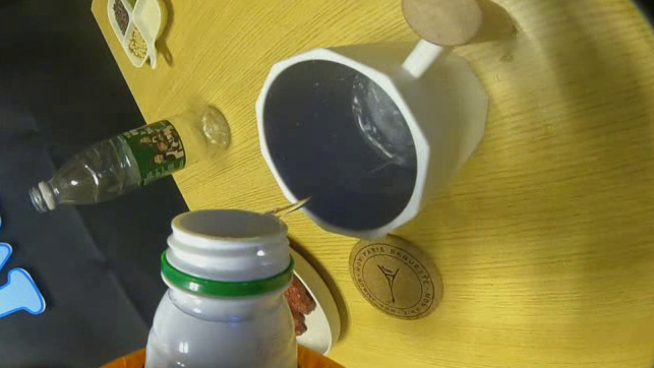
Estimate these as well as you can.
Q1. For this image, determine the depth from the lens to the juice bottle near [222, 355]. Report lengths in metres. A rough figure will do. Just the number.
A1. 0.08

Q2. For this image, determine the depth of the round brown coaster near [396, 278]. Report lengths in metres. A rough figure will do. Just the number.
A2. 0.28

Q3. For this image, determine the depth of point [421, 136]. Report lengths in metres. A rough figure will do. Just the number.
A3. 0.10

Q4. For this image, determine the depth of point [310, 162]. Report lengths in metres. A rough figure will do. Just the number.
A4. 0.16

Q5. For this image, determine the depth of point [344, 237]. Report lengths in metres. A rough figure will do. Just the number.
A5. 0.32

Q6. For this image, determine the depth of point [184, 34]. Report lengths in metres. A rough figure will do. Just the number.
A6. 0.32

